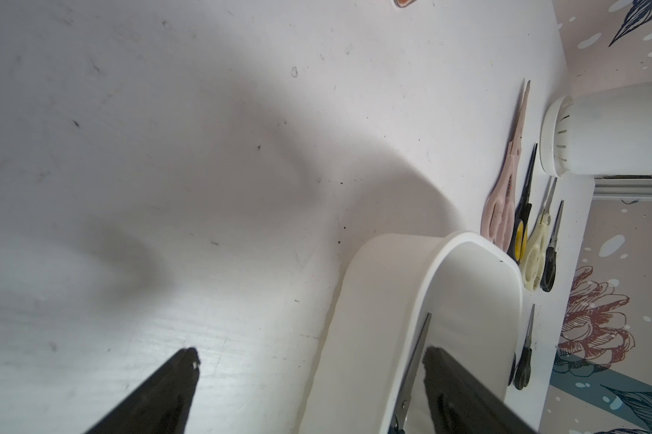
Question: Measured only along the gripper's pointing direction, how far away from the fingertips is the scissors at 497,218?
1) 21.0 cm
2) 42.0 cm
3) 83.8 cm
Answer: 1) 21.0 cm

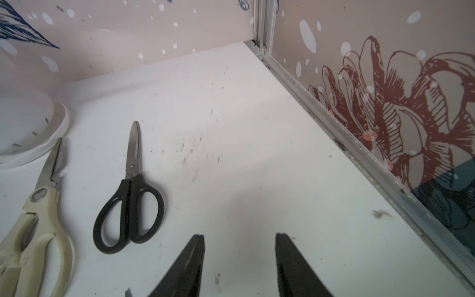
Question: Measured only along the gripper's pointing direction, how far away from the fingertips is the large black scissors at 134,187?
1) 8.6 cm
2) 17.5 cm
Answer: 1) 8.6 cm

